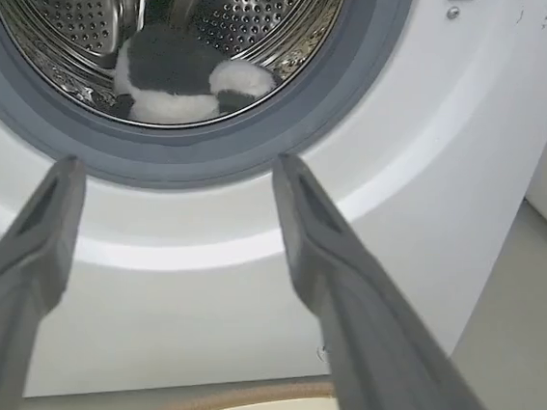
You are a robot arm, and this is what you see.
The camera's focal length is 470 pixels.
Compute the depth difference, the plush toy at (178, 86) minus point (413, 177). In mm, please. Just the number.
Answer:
95
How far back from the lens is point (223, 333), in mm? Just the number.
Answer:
530
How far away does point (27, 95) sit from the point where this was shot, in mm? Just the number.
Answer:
351
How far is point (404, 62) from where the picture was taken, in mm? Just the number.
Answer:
384
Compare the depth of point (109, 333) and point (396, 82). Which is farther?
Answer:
point (109, 333)
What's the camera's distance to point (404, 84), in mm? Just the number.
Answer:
397
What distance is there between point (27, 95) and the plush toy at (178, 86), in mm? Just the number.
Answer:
205
